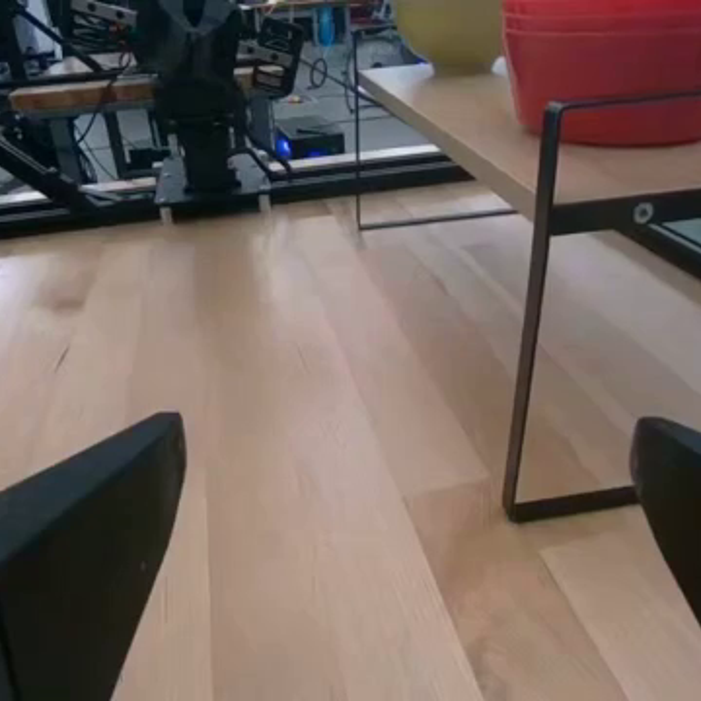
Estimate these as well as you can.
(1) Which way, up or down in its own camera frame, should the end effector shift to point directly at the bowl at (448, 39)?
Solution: Head up to aim at the bowl at (448, 39).
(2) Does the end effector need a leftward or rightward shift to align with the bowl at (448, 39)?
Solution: My answer: right.
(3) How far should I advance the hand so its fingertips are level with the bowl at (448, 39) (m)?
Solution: Roughly 0.431 metres.
